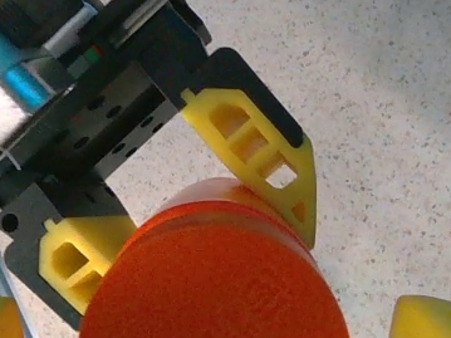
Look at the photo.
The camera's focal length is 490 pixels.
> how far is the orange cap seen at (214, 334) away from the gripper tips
0.8 cm.
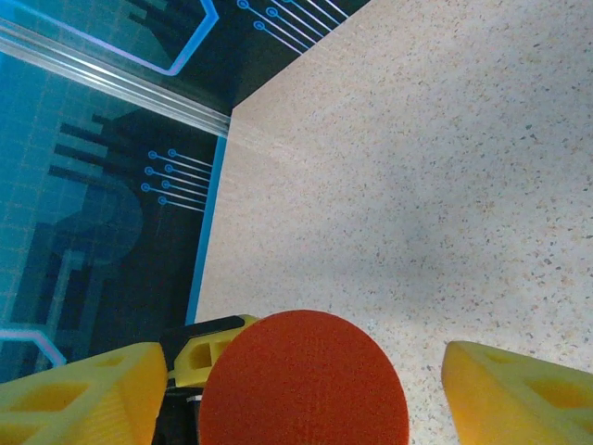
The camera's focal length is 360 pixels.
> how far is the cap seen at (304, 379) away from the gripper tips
0.5 cm.
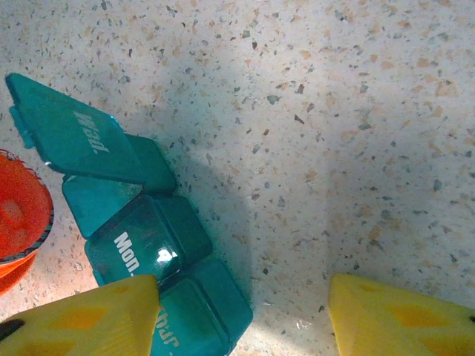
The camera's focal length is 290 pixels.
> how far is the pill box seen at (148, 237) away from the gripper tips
3.6 cm.
